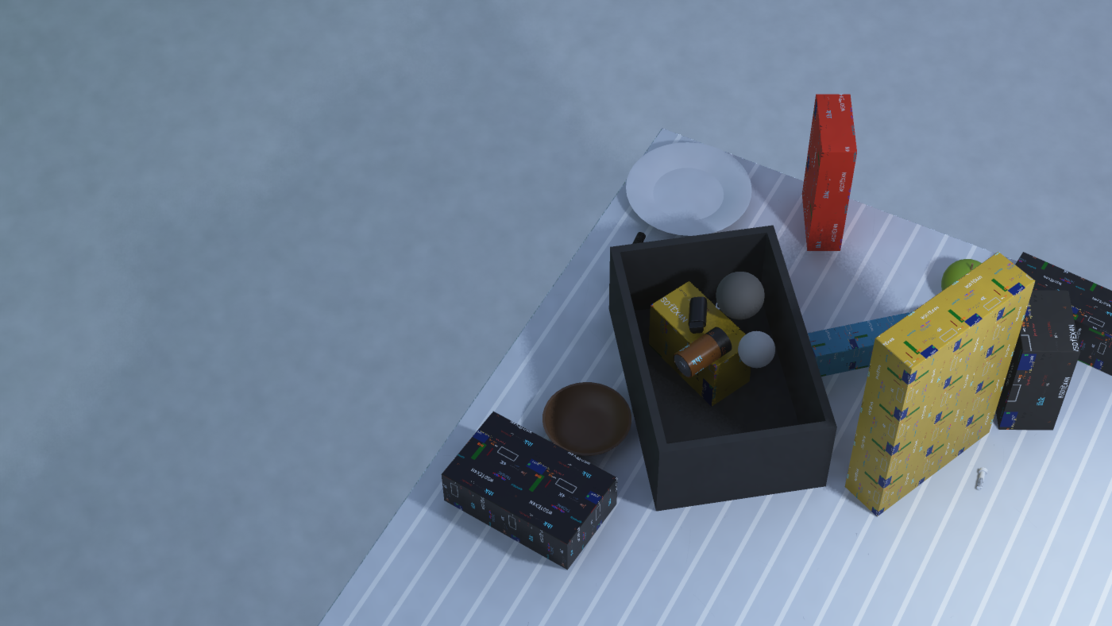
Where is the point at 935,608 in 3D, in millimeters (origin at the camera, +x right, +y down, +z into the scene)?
(418, 325, 2037)

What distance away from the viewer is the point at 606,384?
2231mm

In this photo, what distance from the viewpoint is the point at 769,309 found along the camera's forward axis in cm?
226.7

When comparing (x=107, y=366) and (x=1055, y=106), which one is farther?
(x=1055, y=106)

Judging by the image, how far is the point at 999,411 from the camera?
2.178 metres

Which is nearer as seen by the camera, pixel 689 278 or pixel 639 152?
pixel 689 278

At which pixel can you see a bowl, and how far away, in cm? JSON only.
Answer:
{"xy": [587, 419], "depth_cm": 219.5}

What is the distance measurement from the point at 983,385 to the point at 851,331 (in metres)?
0.208

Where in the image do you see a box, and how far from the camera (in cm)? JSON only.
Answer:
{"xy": [530, 489], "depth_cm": 207.2}

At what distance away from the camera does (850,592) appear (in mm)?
2051

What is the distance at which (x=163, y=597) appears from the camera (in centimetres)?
277.9

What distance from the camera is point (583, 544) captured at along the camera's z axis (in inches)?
81.92

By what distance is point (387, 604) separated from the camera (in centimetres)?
204.8

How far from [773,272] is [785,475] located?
25.8cm

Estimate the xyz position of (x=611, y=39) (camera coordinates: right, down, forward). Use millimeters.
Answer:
(107, -521, 3517)

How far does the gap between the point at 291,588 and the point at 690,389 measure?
2.822 ft

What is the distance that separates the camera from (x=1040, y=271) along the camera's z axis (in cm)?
224.5

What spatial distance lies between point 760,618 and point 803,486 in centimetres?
17.8

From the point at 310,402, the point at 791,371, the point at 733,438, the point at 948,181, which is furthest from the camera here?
the point at 948,181
